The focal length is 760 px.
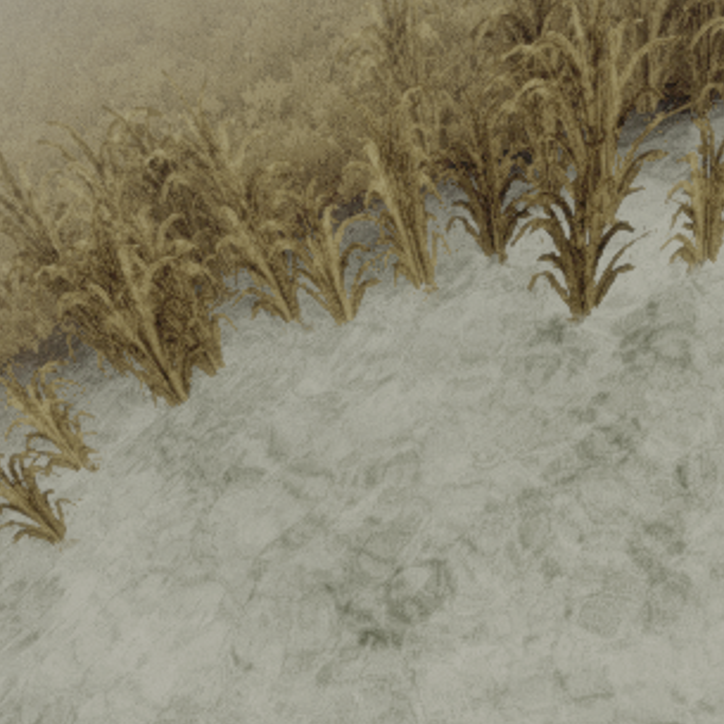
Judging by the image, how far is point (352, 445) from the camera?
18.6ft

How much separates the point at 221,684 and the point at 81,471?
97.2 inches

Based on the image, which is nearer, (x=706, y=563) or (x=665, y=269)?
(x=706, y=563)

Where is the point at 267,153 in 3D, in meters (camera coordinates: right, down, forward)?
(-1.13, -2.32, 8.87)

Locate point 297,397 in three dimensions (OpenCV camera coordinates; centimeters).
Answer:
(-54, 31, 615)

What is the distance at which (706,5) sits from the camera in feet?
19.6

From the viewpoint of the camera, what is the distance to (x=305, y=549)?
5058 millimetres

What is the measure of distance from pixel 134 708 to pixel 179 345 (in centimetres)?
277

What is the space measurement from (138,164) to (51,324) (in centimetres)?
236

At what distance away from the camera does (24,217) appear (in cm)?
690

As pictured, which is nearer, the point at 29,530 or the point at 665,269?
the point at 29,530

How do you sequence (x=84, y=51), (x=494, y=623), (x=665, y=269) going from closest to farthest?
(x=494, y=623) < (x=665, y=269) < (x=84, y=51)

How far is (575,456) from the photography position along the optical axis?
5.12 m

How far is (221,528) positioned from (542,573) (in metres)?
2.19

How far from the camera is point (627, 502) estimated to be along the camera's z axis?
4.81 meters

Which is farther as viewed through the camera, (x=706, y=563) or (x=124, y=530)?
(x=124, y=530)

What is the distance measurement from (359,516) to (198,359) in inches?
80.4

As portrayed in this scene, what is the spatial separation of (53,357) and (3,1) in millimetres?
20906

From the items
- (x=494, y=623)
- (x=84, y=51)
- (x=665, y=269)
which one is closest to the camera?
(x=494, y=623)

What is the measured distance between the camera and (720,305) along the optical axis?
5.75 m

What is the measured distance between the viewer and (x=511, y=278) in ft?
21.3

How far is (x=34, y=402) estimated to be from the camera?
215 inches

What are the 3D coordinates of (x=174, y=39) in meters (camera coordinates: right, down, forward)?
(-3.06, -5.09, 12.43)
